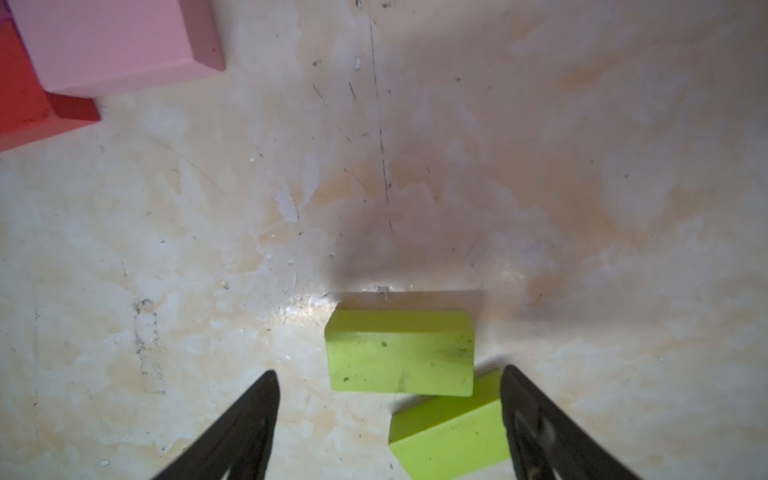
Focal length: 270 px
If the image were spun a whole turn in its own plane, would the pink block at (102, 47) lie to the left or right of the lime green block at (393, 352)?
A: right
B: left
B
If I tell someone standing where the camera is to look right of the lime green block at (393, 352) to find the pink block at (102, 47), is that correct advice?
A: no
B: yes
A
